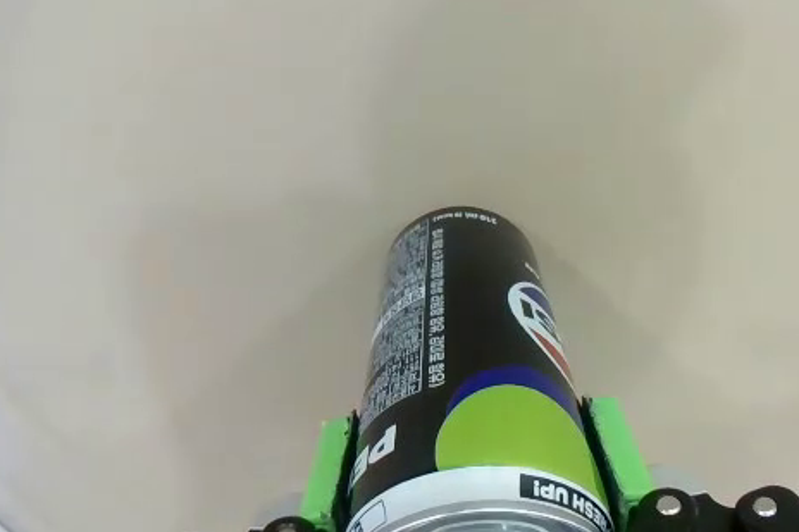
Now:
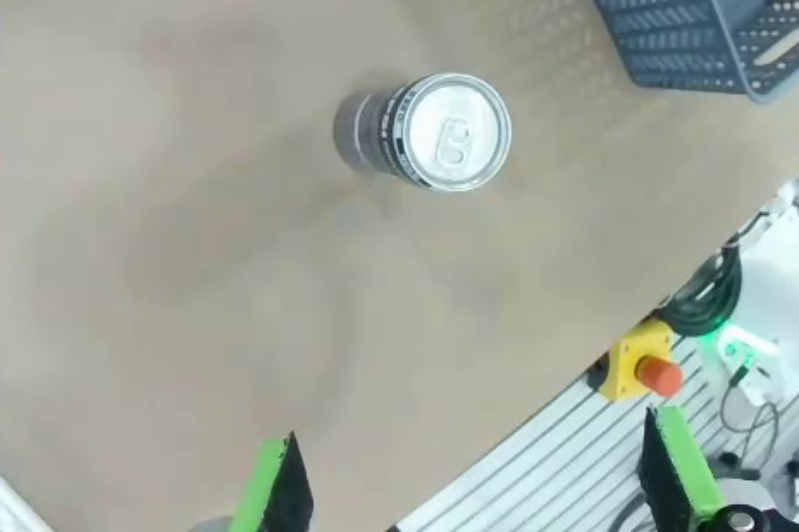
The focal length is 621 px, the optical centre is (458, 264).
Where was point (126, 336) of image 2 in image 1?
[133, 511]
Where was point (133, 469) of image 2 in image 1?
out of view
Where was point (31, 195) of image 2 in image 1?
out of view
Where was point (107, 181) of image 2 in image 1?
[52, 362]
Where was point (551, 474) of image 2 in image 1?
out of view
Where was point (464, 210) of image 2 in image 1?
hidden
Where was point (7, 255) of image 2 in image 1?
out of view
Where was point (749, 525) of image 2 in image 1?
on the gripper
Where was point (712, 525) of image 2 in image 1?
on the gripper
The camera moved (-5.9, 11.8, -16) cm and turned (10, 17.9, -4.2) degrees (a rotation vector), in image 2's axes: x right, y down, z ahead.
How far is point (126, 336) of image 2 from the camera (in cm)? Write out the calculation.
Match in image 1: (133, 511)
Lens distortion: too large to triangulate
Depth: about 35.9 cm
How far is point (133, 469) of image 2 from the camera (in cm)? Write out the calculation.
Match in image 1: out of view, so can't triangulate
Depth: about 38.0 cm
